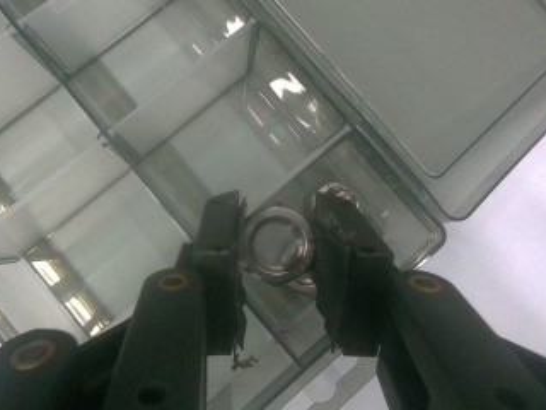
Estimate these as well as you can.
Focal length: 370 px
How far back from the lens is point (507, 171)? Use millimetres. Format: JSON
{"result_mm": 175}

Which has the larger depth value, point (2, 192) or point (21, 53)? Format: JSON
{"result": "point (2, 192)"}

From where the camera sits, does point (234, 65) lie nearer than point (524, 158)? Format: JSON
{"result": true}

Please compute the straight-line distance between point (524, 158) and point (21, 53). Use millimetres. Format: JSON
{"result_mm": 211}

